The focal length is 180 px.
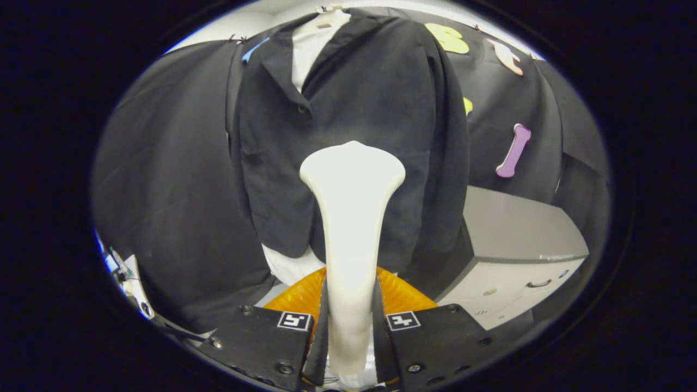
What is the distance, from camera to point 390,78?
19.2 centimetres

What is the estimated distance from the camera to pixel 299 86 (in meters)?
0.23

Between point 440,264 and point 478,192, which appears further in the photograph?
point 478,192

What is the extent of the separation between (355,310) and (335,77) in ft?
1.04

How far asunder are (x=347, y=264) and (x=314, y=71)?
0.987ft

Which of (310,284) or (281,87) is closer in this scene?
(310,284)

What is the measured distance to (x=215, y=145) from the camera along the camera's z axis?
24.84 inches

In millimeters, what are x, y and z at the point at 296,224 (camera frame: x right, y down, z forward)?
(-101, 52, 297)

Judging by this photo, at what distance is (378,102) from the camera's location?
211mm

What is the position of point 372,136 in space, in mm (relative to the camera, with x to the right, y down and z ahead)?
(26, -98, 230)

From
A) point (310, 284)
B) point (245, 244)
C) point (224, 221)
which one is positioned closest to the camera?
point (310, 284)

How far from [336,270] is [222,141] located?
943mm

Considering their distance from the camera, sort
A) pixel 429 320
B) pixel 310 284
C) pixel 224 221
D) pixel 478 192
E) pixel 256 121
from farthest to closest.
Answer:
pixel 224 221 → pixel 478 192 → pixel 256 121 → pixel 310 284 → pixel 429 320

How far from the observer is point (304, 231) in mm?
295

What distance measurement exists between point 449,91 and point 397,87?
7.9cm

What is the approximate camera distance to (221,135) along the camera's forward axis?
2.121 ft

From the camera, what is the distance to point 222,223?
2.524ft

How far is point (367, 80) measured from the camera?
19.9 centimetres

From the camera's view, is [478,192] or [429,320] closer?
[429,320]

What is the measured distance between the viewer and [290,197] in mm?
289

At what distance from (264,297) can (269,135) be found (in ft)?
5.03

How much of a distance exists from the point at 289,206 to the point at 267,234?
11.2 centimetres

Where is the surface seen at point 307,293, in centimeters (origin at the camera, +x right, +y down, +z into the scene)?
(-3.0, 7.0, 9.4)
